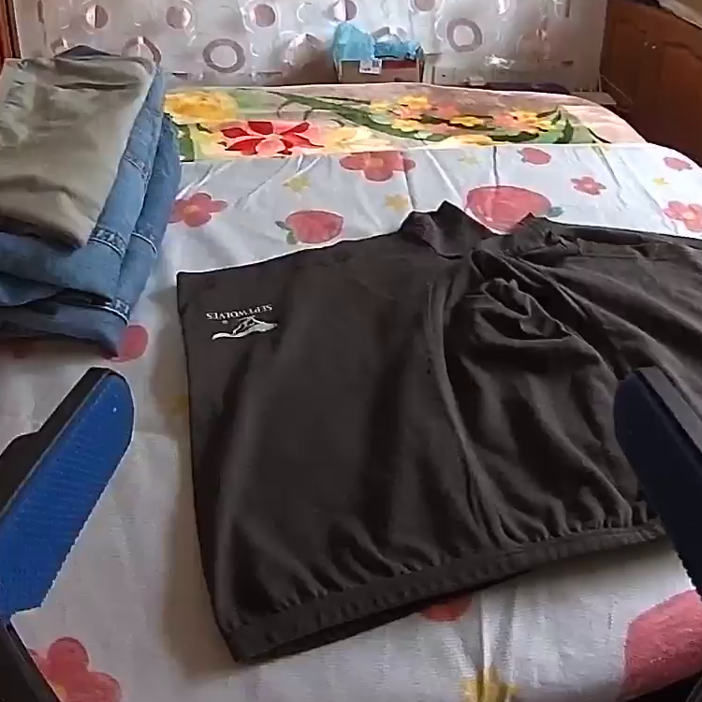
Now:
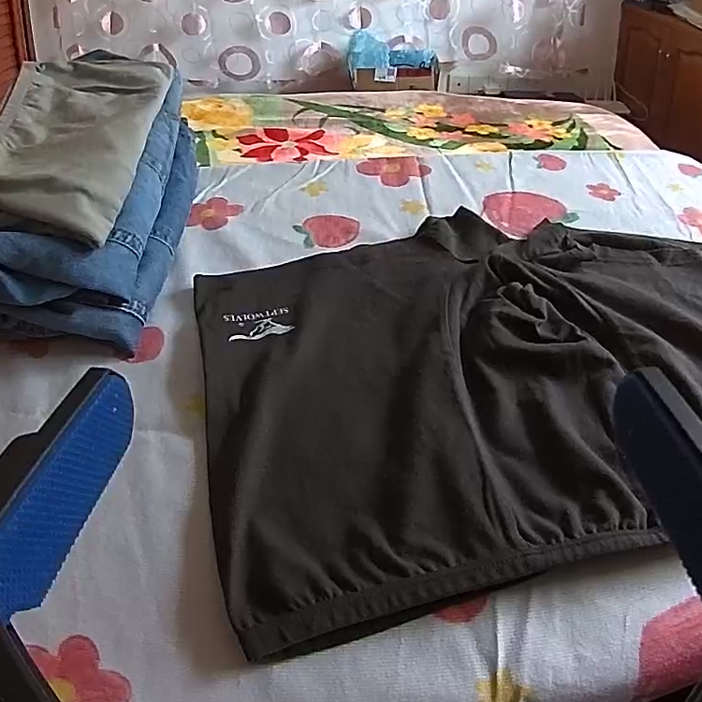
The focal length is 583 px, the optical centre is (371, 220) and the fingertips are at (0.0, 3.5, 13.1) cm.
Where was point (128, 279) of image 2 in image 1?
[111, 278]
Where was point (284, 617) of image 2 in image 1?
[270, 618]
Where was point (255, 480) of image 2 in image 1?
[239, 481]
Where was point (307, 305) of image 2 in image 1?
[290, 303]
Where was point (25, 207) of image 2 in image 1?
[7, 207]
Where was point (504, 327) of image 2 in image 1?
[488, 324]
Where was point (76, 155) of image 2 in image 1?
[57, 154]
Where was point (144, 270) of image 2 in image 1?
[127, 269]
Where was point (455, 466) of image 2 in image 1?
[439, 465]
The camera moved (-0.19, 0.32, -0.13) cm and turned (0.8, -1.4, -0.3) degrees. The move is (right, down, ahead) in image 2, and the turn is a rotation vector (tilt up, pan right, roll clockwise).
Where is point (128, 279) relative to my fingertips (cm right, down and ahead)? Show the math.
In image 1: (111, 278)
Lens distortion: too large to triangulate
Depth by eye ≈ 30.8 cm
Right of the camera ≈ -13.7 cm
Down from the camera ≈ 3.3 cm
Offset = (right, down, depth) - fingertips = (-13.7, 3.3, 30.8) - (0.0, 3.5, 13.1) = (-13.7, -0.2, 17.7) cm
Between the fingers? no
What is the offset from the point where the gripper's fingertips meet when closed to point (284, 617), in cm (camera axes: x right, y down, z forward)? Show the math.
In image 1: (270, 618)
Lens distortion: too large to triangulate
Depth by eye ≈ 17.7 cm
Right of the camera ≈ -3.2 cm
Down from the camera ≈ 14.7 cm
Offset = (right, down, depth) - fingertips = (-3.2, 14.7, 17.7) - (0.0, 3.5, 13.1) = (-3.2, 11.2, 4.6) cm
Between the fingers? no
